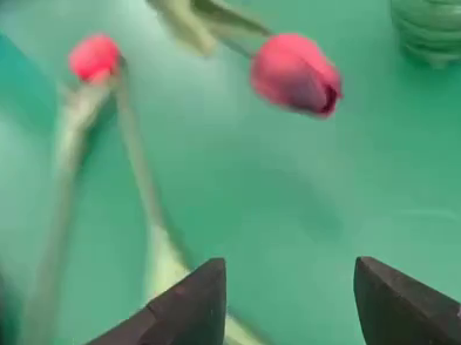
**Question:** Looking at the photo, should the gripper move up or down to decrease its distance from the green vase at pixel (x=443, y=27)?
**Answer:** Up

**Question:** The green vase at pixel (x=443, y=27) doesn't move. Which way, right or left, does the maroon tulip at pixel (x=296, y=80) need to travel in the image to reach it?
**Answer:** Right

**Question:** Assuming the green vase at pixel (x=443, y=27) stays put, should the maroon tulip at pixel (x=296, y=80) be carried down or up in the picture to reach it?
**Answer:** Up

